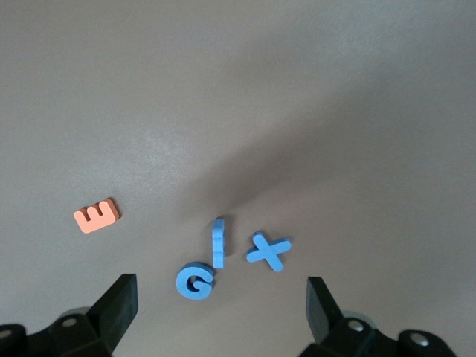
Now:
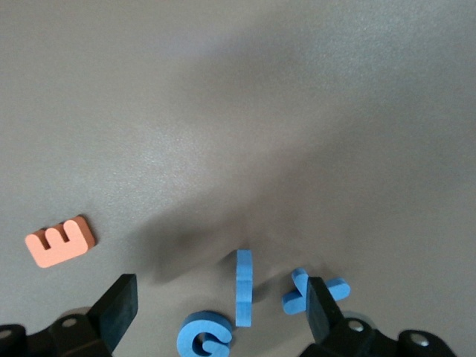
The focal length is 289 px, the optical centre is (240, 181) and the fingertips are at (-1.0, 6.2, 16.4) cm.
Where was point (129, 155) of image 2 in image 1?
[141, 156]
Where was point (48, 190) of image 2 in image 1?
[87, 181]
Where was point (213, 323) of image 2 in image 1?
[200, 269]
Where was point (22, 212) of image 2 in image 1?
[70, 196]
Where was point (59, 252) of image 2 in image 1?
[96, 223]
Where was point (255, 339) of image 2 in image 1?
[229, 281]
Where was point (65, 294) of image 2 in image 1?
[100, 251]
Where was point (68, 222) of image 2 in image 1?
[101, 202]
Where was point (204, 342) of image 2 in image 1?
[194, 282]
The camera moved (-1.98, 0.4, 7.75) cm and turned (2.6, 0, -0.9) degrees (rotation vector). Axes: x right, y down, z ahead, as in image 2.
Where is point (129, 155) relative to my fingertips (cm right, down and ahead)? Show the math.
Match in image 1: (141, 156)
Lens distortion: small
Without the rotation = (141, 156) rotated by (-2.6, 0, 0.9) degrees = (142, 168)
Parallax in x = 142 - 129 = 13 px
Pixels from centre = 142 - 240 = -98 px
Depth = (focal length × move right - pixels from centre × move ahead) / parallax = (289 × (-1.98) - (-98) × 7.75) / 13 = (-572.22 - (-759.5)) / 13 = 187.28 / 13 = 14.4 cm
Right of the camera = (x - centre x) × depth / focal length = (129 - 240) × 14.4 / 289 = -5.5 cm
Down from the camera = (y - centre y) × depth / focal length = (155 - 181) × 14.4 / 289 = -1.3 cm
Offset = (right, down, depth) - fingertips = (-5.5, -1.3, 14.4) - (-1.0, 6.2, 16.4) = (-4.5, -7.5, -2.0) cm
If I closed now, would that point be between the fingertips? no
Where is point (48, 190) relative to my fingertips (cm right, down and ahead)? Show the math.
Match in image 1: (87, 181)
Lens distortion: small
Without the rotation = (87, 181) rotated by (-2.6, 0, 0.9) degrees = (87, 192)
Parallax in x = 87 - 48 = 39 px
Pixels from centre = 87 - 240 = -153 px
Depth = (focal length × move right - pixels from centre × move ahead) / parallax = (289 × (-1.98) - (-153) × 7.75) / 39 = (-572.22 - (-1185.75)) / 39 = 613.53 / 39 = 15.7 cm
Right of the camera = (x - centre x) × depth / focal length = (48 - 240) × 15.7 / 289 = -10.4 cm
Down from the camera = (y - centre y) × depth / focal length = (190 - 181) × 15.7 / 289 = 0.5 cm
Offset = (right, down, depth) - fingertips = (-10.4, 0.5, 15.7) - (-1.0, 6.2, 16.4) = (-9.4, -5.7, -0.7) cm
If I closed now, would that point be between the fingertips? no
